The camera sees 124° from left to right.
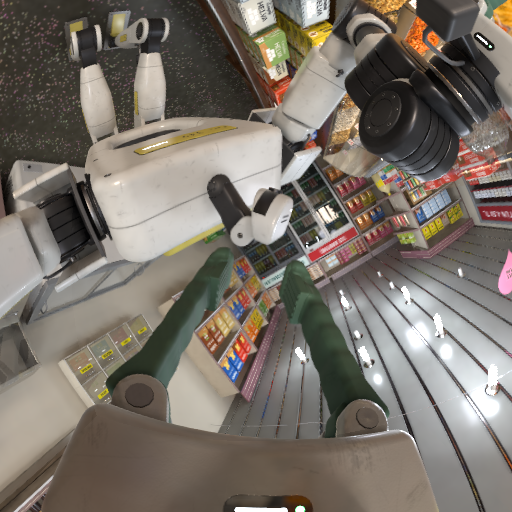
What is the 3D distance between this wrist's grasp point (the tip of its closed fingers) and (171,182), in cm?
24.5

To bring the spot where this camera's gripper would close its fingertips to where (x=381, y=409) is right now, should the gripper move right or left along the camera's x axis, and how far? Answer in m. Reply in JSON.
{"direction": "right", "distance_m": 0.045}

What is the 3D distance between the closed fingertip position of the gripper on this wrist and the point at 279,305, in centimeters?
495.9

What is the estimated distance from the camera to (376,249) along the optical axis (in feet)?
14.307

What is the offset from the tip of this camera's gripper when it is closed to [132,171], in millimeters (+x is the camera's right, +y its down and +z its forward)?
(-178, -135, 115)

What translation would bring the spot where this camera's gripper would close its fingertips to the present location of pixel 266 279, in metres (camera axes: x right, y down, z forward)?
(0.226, 0.493, 4.894)

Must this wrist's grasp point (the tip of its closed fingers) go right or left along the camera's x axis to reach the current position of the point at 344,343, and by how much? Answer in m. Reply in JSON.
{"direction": "right", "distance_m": 0.042}

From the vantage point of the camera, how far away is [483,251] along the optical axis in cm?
180.2

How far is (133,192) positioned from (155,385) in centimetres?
31.0

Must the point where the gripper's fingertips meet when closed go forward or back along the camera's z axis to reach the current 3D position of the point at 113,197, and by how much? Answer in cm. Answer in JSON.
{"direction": "forward", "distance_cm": 11.5}

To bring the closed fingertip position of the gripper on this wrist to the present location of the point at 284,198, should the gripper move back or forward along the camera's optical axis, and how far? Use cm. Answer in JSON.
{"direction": "forward", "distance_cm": 17.7}

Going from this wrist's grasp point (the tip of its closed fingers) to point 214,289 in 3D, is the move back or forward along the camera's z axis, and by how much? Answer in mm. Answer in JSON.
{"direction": "back", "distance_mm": 38}

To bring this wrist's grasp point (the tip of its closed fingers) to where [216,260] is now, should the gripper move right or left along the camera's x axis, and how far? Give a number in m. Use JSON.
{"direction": "left", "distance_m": 0.027}

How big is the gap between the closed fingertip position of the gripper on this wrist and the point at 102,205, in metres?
0.283

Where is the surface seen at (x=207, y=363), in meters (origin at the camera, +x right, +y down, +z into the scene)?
(-0.504, 1.116, 2.242)

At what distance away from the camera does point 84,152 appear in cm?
127.1

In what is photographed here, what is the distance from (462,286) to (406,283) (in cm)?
90.1

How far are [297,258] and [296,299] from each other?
15.700 ft

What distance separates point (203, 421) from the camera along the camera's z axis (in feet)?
6.156

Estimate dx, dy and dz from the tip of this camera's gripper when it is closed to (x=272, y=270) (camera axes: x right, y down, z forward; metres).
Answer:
(0.353, 0.298, 4.876)
